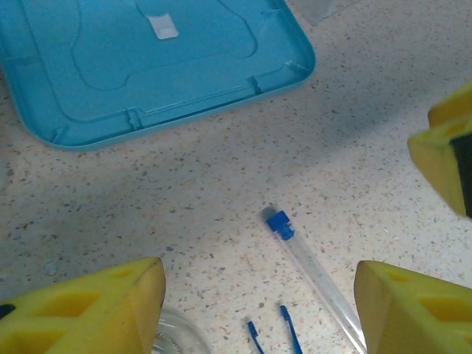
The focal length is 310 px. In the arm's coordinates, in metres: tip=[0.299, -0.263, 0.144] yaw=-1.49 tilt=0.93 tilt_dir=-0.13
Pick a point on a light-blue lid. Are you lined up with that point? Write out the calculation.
Light-blue lid: at (114, 57)
Going straight down, the gripper lands at: (207, 290)
Offset right in the image ≈ -0.090 m
Offset up in the image ≈ 0.174 m
Image right, in the arm's axes = (cos(yaw), sin(yaw)) = (cos(-1.49), sin(-1.49)) = (0.081, -0.997)
Image up, in the arm's axes = (-sin(yaw), cos(yaw)) = (0.997, 0.081)
Move = offset right × image right + offset up × image up = -0.090 × (0.081, -0.997) + 0.174 × (0.997, 0.081) = (0.166, 0.104) m
Goal = tip + move = (0.299, -0.263) + (0.166, 0.104) = (0.465, -0.159) m
Length of the move = √(0.166² + 0.104²) = 0.196 m
Lined up (within 0.02 m)? 0.196 ≥ 0.02, so no
